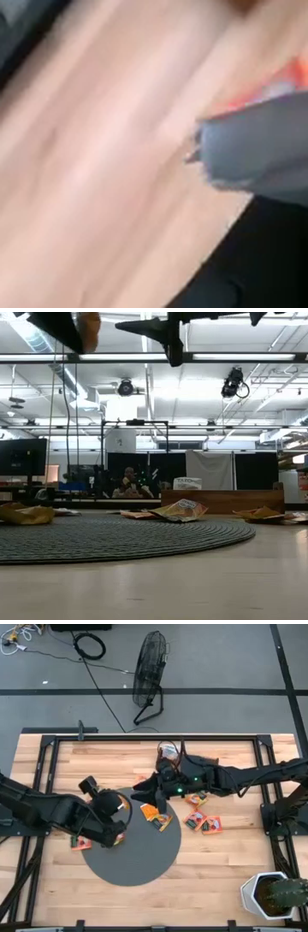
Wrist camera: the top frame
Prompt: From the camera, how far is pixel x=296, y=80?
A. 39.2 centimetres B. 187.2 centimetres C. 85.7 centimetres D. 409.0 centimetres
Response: A

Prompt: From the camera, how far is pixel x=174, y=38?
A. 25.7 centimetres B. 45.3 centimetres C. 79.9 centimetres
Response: B

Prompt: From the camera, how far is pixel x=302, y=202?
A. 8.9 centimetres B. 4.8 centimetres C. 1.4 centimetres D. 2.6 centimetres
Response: A

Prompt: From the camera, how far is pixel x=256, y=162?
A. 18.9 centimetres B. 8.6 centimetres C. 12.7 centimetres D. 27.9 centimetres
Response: B

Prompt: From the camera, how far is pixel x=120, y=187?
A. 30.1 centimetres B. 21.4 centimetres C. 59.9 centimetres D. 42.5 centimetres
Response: D

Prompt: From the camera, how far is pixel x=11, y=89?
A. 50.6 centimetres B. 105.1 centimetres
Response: A

